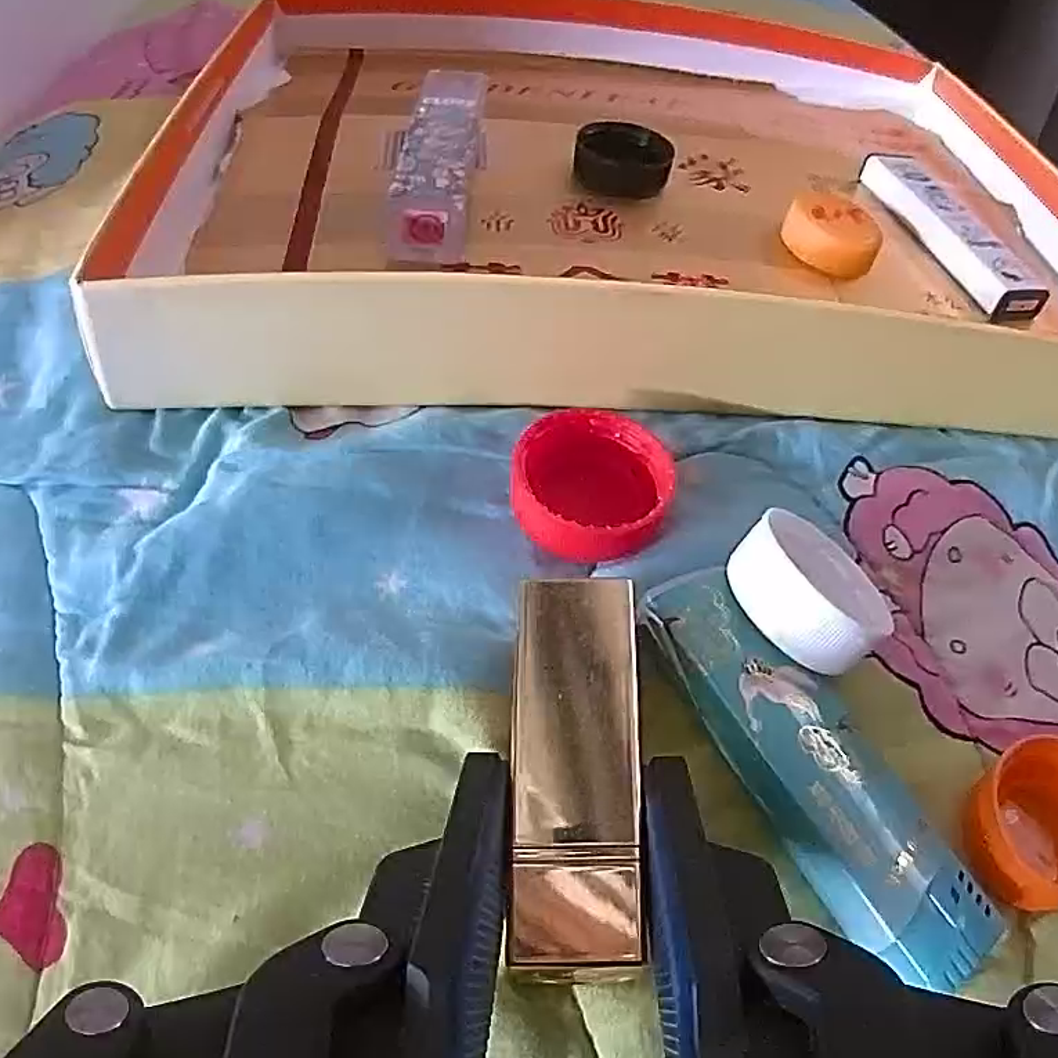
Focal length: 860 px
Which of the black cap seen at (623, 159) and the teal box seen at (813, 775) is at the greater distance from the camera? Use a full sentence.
Checking the black cap seen at (623, 159) against the teal box seen at (813, 775), the farther from the camera turns out to be the black cap.

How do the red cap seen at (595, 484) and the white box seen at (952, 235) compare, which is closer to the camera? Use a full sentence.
The nearer to the camera, of the red cap seen at (595, 484) and the white box seen at (952, 235), is the red cap.

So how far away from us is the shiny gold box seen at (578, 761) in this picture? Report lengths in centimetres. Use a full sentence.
Looking through the camera, the shiny gold box seen at (578, 761) is about 11.7 centimetres away.

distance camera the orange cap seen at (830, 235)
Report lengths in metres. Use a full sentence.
The orange cap seen at (830, 235) appears at a camera distance of 0.227 metres.

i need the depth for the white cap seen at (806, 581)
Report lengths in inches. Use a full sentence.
In this image, the depth of the white cap seen at (806, 581) is roughly 5.3 inches.

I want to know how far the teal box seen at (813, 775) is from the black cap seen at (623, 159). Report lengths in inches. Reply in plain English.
Straight-line distance, the teal box seen at (813, 775) to the black cap seen at (623, 159): 7.9 inches.

